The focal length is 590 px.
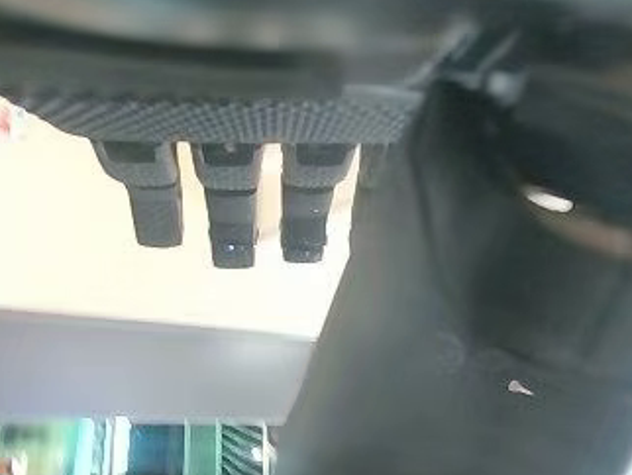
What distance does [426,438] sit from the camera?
6.5 centimetres

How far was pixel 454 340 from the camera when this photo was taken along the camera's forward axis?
6.2cm

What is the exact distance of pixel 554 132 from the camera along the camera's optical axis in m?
0.06

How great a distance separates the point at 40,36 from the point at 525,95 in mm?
47

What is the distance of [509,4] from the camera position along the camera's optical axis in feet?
0.18

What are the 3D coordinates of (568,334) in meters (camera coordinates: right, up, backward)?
(0.025, -0.010, -0.059)

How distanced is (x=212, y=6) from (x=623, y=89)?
0.125 ft

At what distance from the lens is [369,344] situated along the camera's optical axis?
66 millimetres

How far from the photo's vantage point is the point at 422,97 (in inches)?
2.52

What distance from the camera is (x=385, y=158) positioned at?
0.07 metres

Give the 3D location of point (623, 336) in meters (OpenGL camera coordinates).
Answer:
(0.030, -0.010, -0.059)

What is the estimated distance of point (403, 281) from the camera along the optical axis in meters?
0.06

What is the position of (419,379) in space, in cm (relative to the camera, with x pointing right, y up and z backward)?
(1.1, -1.6, -6.4)

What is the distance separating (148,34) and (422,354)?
0.138 ft

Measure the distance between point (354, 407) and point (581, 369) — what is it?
25 millimetres

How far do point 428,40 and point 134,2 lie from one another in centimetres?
2.7

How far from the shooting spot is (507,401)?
0.06 metres
